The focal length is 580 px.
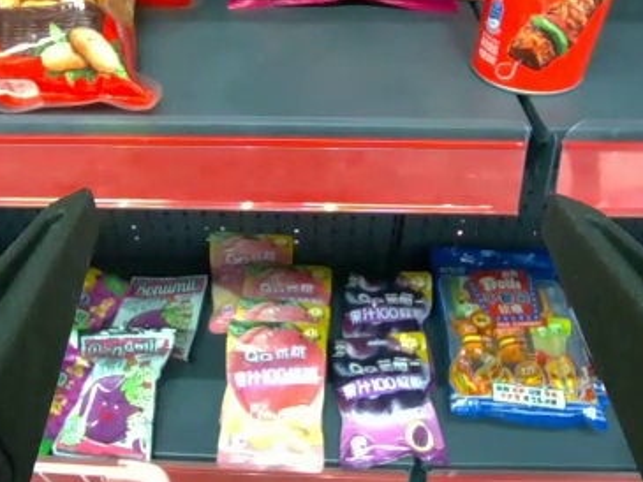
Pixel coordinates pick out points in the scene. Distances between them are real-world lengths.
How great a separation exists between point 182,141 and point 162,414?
1.368ft

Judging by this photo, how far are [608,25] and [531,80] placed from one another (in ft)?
0.398

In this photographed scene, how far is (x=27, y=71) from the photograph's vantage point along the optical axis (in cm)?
30.5

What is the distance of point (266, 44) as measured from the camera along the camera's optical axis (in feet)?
1.262

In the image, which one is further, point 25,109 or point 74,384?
point 74,384

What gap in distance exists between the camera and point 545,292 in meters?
0.733

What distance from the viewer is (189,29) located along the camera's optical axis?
0.400 meters

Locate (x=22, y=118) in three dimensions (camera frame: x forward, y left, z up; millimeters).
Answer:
(307, 167, 68)

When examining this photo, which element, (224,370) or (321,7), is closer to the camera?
(321,7)

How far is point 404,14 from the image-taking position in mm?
423

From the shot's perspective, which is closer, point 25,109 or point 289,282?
point 25,109

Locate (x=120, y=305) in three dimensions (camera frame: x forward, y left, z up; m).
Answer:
(0.719, 0.258, -0.083)

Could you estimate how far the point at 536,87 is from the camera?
13.43 inches

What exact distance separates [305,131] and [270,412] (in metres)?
0.393

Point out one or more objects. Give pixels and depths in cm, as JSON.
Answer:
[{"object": "red can", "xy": [546, 9], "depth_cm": 31.4}]

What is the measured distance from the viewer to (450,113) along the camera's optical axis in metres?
0.326

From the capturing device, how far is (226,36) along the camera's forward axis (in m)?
0.392

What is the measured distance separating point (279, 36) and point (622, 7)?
0.834 feet
